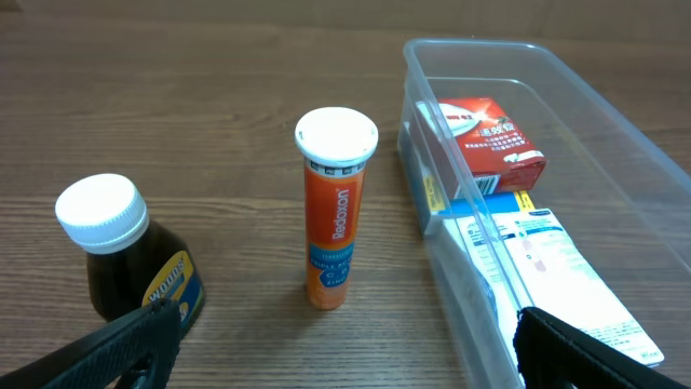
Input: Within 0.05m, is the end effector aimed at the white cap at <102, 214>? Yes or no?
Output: No.
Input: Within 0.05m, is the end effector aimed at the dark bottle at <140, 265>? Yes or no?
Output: No.
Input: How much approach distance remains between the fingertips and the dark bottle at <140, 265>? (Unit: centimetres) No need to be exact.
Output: 6cm.
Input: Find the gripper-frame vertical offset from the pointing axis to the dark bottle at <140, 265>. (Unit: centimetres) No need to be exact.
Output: Down by 3cm.
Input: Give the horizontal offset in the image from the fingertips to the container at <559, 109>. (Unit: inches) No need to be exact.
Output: Right by 7in.
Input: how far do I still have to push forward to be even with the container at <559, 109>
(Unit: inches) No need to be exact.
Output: 9in.
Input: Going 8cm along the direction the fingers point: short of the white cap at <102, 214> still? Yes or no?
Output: No.
